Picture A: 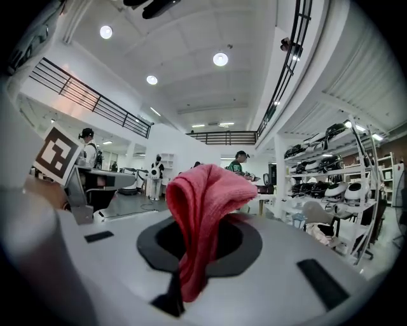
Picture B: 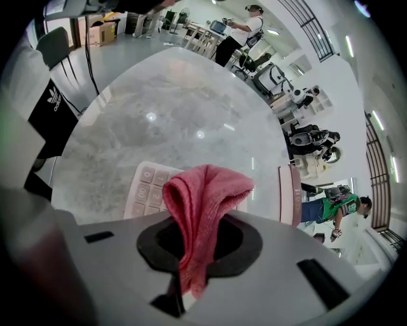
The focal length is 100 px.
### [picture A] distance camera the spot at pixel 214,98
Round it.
About 5.7 metres

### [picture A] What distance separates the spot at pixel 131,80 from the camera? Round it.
About 3.4 metres

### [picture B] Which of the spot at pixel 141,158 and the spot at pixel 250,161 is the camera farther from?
The spot at pixel 250,161

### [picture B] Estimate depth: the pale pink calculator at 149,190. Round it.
About 0.1 metres

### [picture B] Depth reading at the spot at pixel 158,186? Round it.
About 0.1 metres

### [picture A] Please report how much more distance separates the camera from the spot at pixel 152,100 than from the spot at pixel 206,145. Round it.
About 1.0 metres

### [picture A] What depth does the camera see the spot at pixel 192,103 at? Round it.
About 6.3 metres

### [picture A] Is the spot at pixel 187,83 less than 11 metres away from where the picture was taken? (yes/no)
Yes

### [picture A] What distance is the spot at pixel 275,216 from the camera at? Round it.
About 2.1 metres

